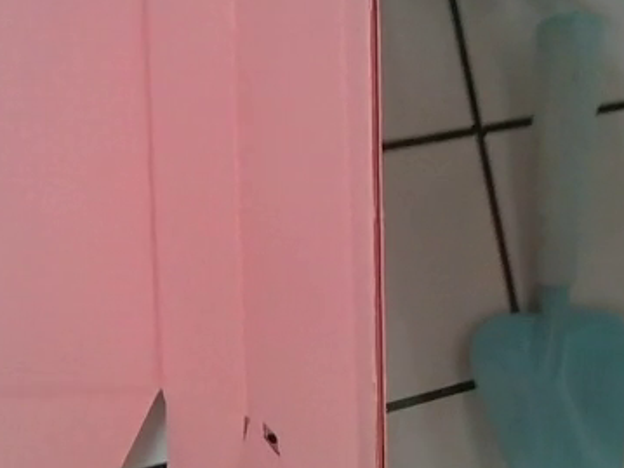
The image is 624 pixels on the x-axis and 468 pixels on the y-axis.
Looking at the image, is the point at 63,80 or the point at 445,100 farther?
the point at 445,100

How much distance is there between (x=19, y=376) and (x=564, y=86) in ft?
0.721

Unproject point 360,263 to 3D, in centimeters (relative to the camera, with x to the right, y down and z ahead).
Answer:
(0.6, 0.4, 9.0)

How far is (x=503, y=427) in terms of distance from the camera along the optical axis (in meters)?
0.262

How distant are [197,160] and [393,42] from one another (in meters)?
0.096

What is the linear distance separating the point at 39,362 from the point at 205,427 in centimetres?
6.2

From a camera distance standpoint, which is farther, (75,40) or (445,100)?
(445,100)

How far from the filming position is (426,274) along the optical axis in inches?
10.60

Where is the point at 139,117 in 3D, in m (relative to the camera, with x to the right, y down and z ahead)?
(-0.059, -0.040, 0.247)

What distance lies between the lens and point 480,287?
10.73 inches

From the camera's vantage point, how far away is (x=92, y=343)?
241 mm

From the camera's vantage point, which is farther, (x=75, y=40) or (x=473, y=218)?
(x=473, y=218)

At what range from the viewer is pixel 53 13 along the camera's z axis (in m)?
0.246

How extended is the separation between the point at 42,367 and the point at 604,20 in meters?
0.261

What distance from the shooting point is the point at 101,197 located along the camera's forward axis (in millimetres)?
244

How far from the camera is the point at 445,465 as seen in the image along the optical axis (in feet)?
0.868

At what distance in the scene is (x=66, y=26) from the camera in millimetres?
246

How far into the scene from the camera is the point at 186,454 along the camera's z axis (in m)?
0.234

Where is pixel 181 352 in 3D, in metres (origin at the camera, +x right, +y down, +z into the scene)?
(-0.044, 0.041, 0.235)

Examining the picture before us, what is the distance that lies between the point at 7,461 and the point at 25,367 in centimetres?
3.3

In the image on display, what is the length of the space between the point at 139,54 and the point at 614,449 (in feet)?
0.763
